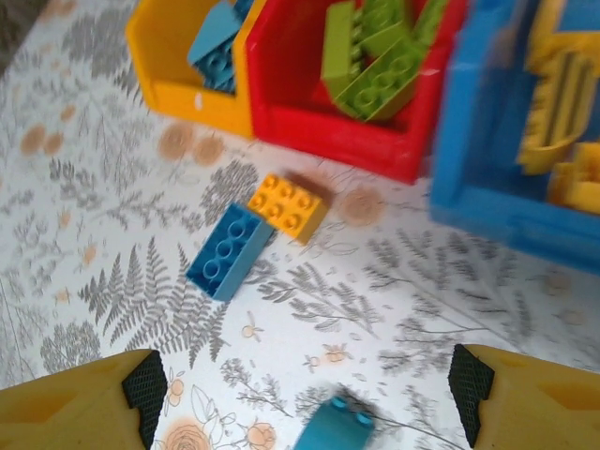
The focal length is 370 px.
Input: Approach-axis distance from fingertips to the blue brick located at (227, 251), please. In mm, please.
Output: 160 millimeters
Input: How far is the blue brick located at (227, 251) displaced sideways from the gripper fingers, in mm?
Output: left 54 millimeters
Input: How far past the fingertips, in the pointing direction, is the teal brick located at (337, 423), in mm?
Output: 63 millimeters
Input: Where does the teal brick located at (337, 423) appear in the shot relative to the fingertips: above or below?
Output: below
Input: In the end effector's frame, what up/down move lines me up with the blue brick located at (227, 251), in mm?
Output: down 57 millimeters
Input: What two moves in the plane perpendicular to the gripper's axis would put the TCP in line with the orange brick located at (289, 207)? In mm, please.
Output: left 9 millimeters; down 23 millimeters
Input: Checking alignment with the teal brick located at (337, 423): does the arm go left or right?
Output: right
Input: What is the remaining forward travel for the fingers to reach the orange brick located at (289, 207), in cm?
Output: 16.1 centimeters
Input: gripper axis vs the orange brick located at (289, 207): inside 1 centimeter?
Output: nope
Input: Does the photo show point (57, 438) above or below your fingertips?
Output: below
